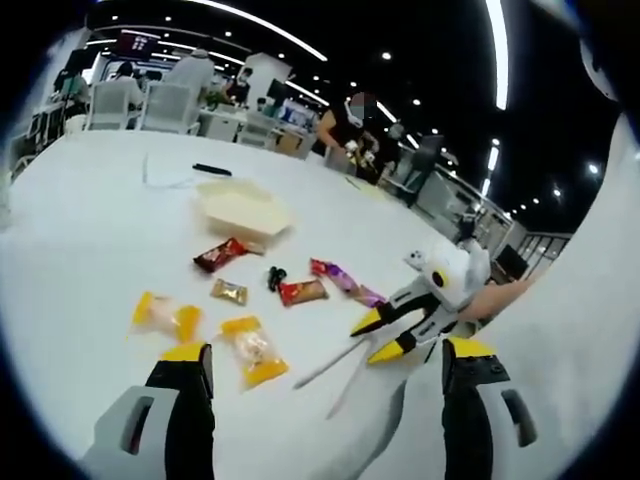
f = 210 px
For the spot at pixel <281, 213> and the spot at pixel <334, 288>, whose distance to the camera is larger?
Answer: the spot at pixel <281, 213>
depth of the spot at pixel <300, 110>
Answer: 4.476 metres
Going by depth from the camera, is the spot at pixel <477, 210> the nearer one relative to the spot at pixel <191, 166>?
Answer: no
does the spot at pixel <248, 136> sit further than 6 metres away from the lens
Answer: no
How far into the scene is the spot at pixel <388, 366>, counting from the camera?
Answer: 0.253 metres
